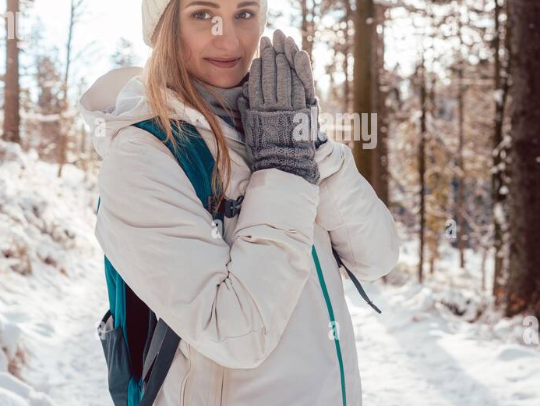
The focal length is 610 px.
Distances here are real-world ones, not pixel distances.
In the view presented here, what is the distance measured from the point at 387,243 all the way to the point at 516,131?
21.2ft

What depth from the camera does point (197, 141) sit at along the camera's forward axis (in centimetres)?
177

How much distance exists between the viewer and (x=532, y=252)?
25.0 ft

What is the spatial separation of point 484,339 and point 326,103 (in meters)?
18.7

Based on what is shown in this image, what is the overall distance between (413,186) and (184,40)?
33004 mm

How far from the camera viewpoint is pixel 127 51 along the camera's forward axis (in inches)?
1284

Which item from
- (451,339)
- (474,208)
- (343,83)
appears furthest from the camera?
(474,208)

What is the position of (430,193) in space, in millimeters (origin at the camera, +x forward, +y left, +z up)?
(29067, -7867, 475)

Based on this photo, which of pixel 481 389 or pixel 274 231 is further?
pixel 481 389

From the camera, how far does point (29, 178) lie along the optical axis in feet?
48.0

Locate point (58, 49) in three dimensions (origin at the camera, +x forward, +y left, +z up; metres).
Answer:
(22.17, 7.47, 5.47)

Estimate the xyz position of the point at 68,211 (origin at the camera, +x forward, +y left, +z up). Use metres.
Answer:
(14.96, 4.70, -0.18)

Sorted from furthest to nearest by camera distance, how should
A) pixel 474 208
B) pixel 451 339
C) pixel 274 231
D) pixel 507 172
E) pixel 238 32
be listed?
pixel 474 208
pixel 507 172
pixel 451 339
pixel 238 32
pixel 274 231

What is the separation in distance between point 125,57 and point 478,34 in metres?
20.8

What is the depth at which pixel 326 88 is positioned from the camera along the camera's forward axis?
965 inches

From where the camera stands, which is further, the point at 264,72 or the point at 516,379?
the point at 516,379

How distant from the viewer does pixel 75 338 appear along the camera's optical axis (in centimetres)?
737

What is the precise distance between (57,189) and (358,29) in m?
9.62

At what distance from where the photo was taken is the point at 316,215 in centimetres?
186

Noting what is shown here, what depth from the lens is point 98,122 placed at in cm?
180

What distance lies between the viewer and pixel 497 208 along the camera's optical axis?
10.8 metres

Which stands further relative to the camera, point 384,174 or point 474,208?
point 474,208

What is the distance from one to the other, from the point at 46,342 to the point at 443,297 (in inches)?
257
